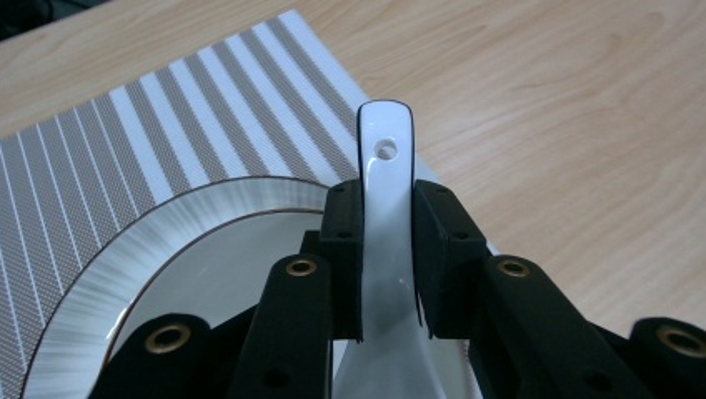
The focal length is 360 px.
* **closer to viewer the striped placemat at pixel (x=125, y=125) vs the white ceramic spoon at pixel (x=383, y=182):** the white ceramic spoon
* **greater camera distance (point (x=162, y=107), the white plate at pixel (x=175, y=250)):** point (x=162, y=107)
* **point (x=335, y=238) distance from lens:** 0.077m
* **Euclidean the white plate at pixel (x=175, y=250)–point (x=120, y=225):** 0.056m
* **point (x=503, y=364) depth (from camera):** 0.065m
